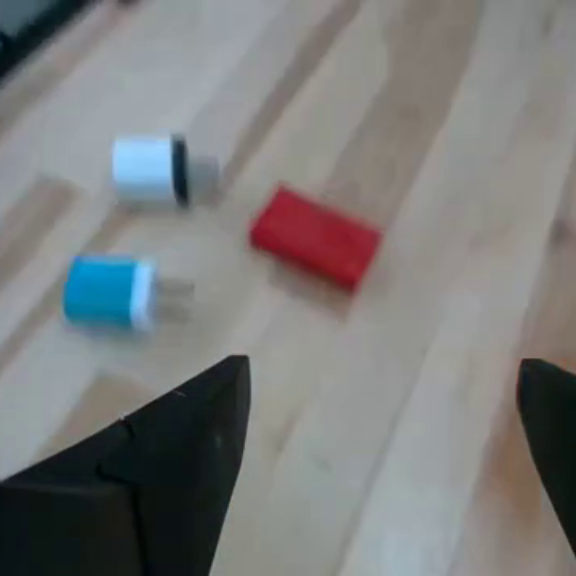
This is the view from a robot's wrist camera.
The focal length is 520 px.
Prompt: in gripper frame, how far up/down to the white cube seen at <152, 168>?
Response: The TCP, moving up or down in the gripper's own frame to center on the white cube seen at <152, 168>, needs to go 2.3 cm up.

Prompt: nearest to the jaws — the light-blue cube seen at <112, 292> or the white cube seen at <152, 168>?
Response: The answer is the light-blue cube.

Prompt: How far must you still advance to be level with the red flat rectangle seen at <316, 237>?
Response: The red flat rectangle seen at <316, 237>: 16.1 cm.

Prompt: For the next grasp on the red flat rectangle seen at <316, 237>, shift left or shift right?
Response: I'd say left.

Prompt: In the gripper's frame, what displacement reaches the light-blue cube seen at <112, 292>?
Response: Go 10.6 cm to the left, 2.2 cm down and 11.1 cm forward.

